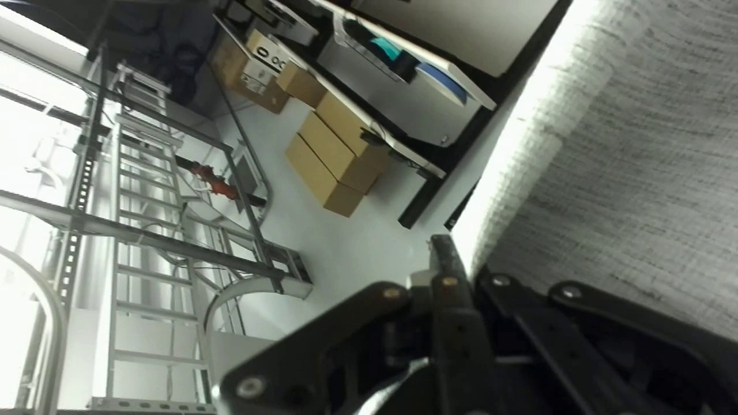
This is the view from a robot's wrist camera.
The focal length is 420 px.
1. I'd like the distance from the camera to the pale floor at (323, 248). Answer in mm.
The depth is 2297 millimetres.
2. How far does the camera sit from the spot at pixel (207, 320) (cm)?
Estimated at 153.7 centimetres.
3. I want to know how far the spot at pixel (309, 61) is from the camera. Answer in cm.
Estimated at 238.4 centimetres.
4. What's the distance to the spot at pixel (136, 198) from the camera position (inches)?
It's 75.2 inches away.
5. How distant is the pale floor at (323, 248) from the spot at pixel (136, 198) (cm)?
Around 92.3 centimetres.
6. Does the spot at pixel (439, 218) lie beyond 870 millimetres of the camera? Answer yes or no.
Yes.
